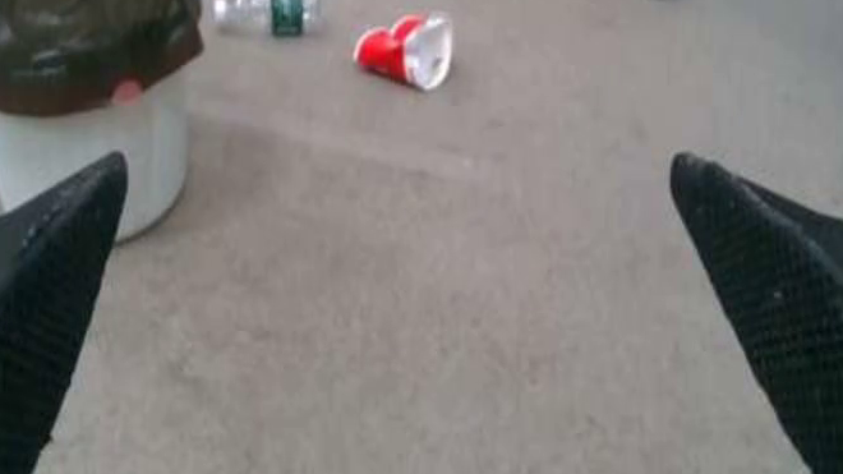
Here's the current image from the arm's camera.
From the camera, how far is the red-and-white paper cup at (410, 53)?
A: 0.61 meters
B: 0.40 meters
C: 0.93 meters
D: 0.26 meters
=> C
Compute the real length of the red-and-white paper cup at (410, 53).
A: 0.15 meters
B: 0.32 meters
C: 0.71 meters
D: 1.56 meters
=> A
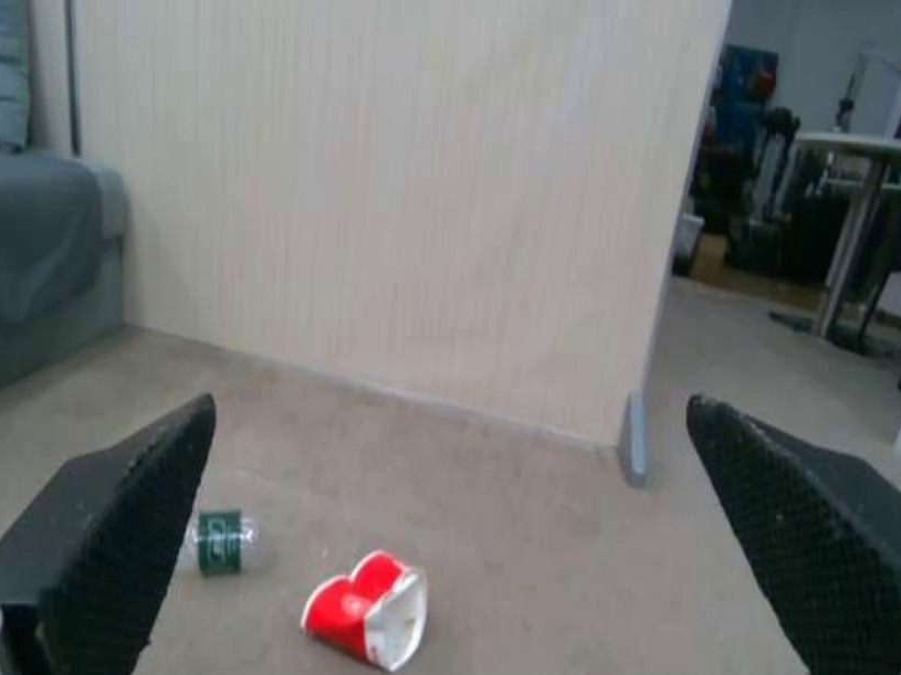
From the camera, how far is the red-and-white paper cup at (369, 614)?
A: 0.62 meters
B: 1.21 meters
=> A
